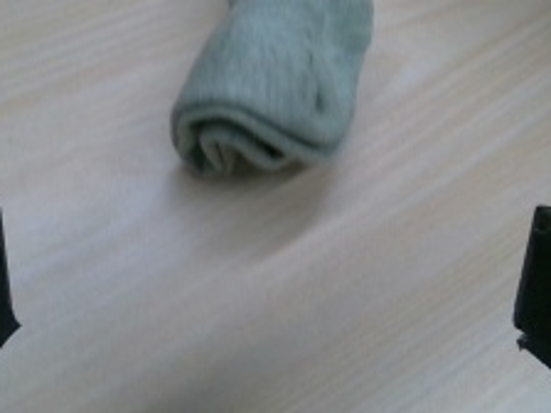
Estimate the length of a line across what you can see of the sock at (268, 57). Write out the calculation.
Actual span: about 5.0 cm
Edge pixels: (206, 44), (358, 78)
Span in pixels = sqrt((358 - 206)^2 + (78 - 44)^2) = 156 px
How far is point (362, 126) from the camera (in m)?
0.19
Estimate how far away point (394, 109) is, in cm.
19.8
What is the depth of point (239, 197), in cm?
17.7
